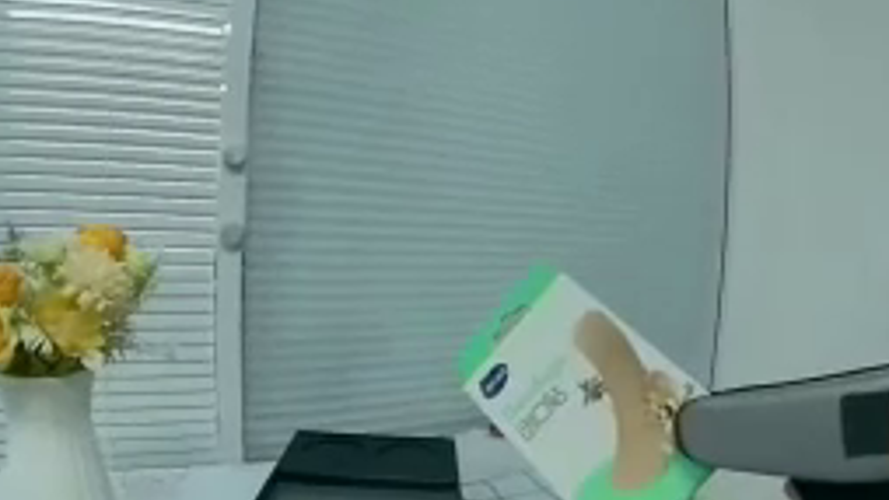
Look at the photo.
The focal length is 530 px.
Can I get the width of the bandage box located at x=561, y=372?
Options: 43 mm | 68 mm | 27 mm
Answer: 68 mm
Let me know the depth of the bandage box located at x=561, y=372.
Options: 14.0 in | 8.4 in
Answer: 8.4 in
